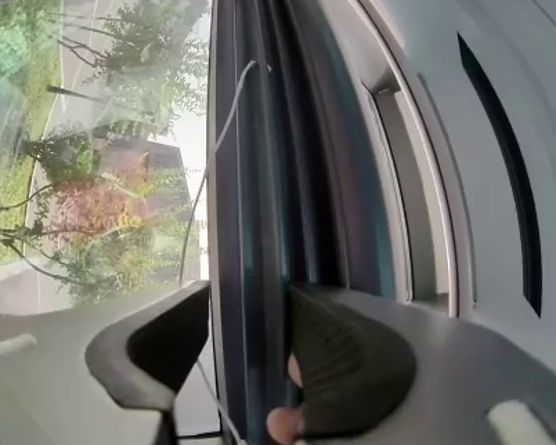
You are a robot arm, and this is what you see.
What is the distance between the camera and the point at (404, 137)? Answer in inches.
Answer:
28.2 in.
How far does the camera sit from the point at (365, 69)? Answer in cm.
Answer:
60.7 cm.
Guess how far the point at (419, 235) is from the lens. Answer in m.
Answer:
0.706 m.
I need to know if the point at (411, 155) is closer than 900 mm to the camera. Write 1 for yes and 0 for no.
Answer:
1
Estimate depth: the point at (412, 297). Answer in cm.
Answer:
70.7 cm.
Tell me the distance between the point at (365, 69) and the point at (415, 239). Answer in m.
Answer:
0.618 m.
